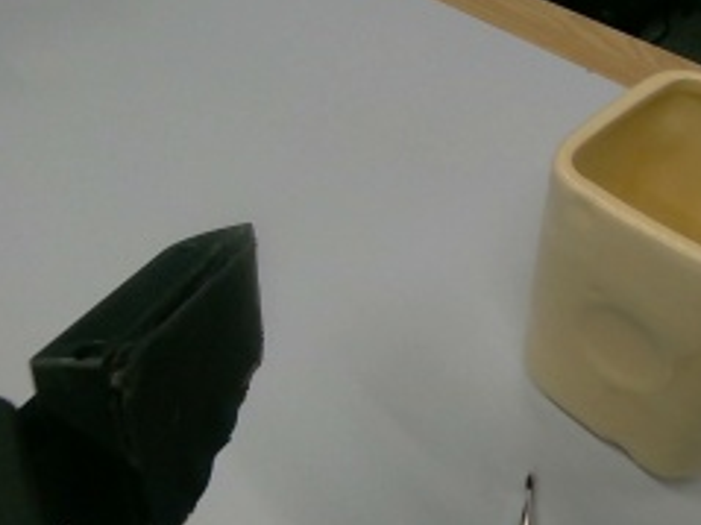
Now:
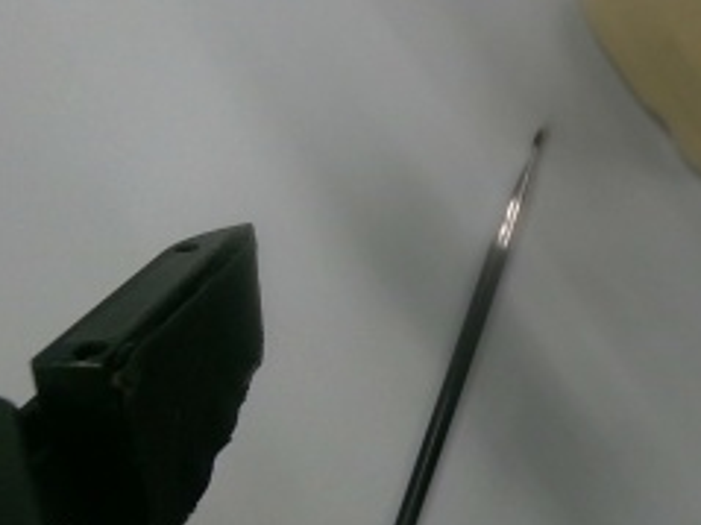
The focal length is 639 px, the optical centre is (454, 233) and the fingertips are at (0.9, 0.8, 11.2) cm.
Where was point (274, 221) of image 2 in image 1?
out of view
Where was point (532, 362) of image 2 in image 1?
out of view
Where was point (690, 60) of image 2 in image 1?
[608, 379]
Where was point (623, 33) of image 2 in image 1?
[565, 382]
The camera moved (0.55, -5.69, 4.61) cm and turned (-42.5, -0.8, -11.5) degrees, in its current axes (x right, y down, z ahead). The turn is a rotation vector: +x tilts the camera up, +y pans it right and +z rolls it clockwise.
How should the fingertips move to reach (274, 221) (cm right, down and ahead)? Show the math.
Same point in image 1: out of view, so can't triangulate
Estimated depth ≈ 18.1 cm
Right of the camera = (x - centre x) * depth / focal length = (274 - 454) * 18.1 / 639 = -5.1 cm
Down from the camera = (y - centre y) * depth / focal length = (221 - 233) * 18.1 / 639 = -0.3 cm
From the fingertips = (right, down, depth) - fingertips = (-5.1, -0.3, 18.1) - (0.9, 0.8, 11.2) = (-6.0, -1.1, 6.9) cm
Would closing now pinch that exact spot? no
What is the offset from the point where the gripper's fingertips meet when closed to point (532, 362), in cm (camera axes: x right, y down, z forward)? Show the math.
Same point in image 1: out of view, so can't triangulate
Estimated depth ≈ 18.6 cm
Right of the camera = (x - centre x) * depth / focal length = (532 - 454) * 18.6 / 639 = 2.3 cm
Down from the camera = (y - centre y) * depth / focal length = (362 - 233) * 18.6 / 639 = 3.8 cm
From the fingertips = (right, down, depth) - fingertips = (2.3, 3.8, 18.6) - (0.9, 0.8, 11.2) = (1.4, 3.0, 7.4) cm
Would closing now pinch that exact spot? no
